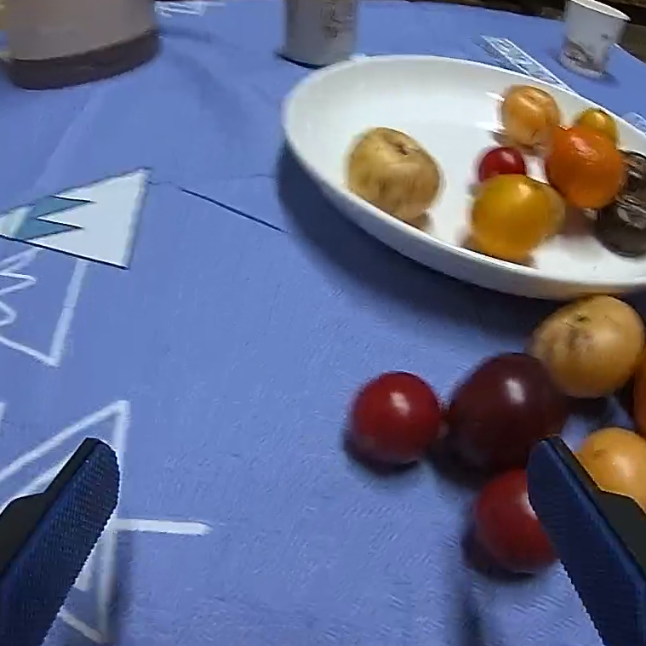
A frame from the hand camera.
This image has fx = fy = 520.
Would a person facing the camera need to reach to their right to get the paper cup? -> No.
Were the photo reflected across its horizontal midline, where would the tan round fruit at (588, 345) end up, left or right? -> Right.
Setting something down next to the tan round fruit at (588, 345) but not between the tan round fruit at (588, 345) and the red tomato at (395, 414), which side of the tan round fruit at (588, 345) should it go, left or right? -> Right.
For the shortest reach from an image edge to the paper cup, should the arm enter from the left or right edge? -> Right.
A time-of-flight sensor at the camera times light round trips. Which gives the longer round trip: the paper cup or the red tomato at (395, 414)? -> The paper cup.
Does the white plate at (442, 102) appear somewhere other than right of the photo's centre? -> No.
